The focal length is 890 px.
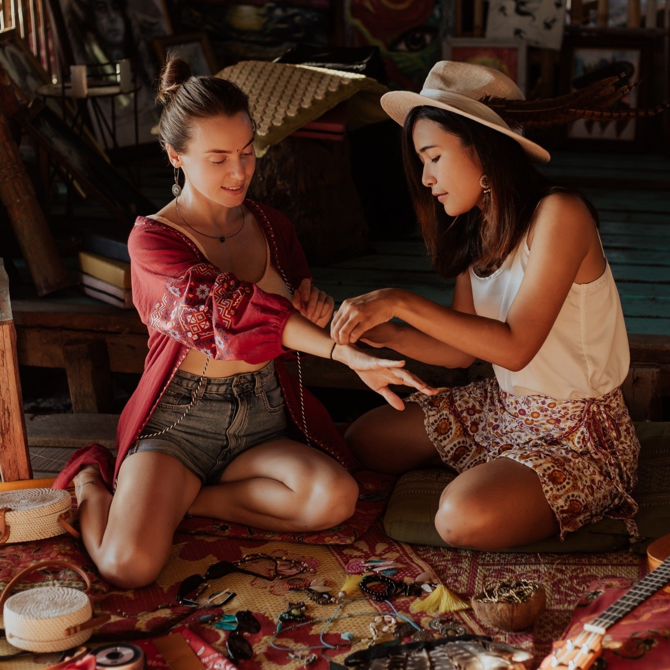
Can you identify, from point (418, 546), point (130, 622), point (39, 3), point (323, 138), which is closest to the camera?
point (130, 622)

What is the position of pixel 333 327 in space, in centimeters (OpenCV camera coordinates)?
(0, -2, 231)

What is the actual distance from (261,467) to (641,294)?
7.66 ft

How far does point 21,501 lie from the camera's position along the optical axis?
8.48 feet

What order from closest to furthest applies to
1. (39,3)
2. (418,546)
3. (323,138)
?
(418,546), (323,138), (39,3)

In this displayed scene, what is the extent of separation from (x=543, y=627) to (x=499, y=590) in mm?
141

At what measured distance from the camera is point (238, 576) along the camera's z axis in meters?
2.45

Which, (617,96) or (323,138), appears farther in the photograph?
(323,138)

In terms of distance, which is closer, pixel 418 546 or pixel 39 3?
pixel 418 546

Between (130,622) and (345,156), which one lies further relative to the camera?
(345,156)

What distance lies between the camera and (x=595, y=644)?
1.78 m

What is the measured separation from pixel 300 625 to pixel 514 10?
6476mm

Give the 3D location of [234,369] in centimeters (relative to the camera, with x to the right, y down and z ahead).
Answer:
(-30, 10, 266)

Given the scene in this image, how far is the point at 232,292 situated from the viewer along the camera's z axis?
7.78 feet

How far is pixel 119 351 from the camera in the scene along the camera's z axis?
3852 millimetres

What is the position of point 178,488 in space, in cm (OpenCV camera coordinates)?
(-45, 44, 253)

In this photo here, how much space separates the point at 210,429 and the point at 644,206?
14.3 ft

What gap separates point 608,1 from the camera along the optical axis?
299 inches

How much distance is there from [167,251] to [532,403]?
1158 mm

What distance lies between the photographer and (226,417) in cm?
266

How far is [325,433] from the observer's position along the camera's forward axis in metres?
2.91

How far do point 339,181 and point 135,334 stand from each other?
1.50 m

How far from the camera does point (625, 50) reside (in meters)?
7.49
